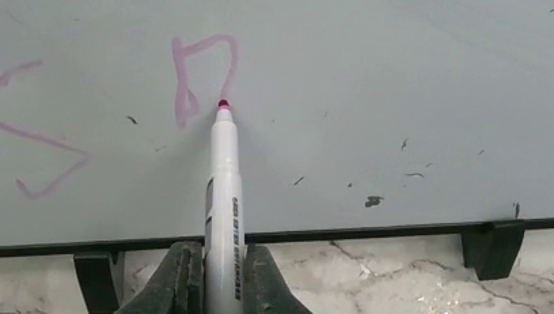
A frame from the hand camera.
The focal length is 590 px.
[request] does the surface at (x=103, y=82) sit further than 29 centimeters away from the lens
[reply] no
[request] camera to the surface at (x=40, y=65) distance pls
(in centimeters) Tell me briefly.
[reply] The distance from the camera to the surface at (x=40, y=65) is 17.2 centimeters.
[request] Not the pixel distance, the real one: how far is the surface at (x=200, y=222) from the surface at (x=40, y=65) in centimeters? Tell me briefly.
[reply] The real-world distance between the surface at (x=200, y=222) and the surface at (x=40, y=65) is approximately 8.1 centimeters.
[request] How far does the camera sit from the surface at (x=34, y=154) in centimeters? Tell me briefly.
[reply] From where the picture was taken, the surface at (x=34, y=154) is about 19.2 centimeters away.
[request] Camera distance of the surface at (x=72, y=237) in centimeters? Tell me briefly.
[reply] From the viewpoint of this photo, the surface at (x=72, y=237) is 21.8 centimeters away.
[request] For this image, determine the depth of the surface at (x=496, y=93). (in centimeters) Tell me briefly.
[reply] Looking through the camera, the surface at (x=496, y=93) is about 19.5 centimeters away.
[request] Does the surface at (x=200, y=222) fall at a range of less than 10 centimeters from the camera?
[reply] no
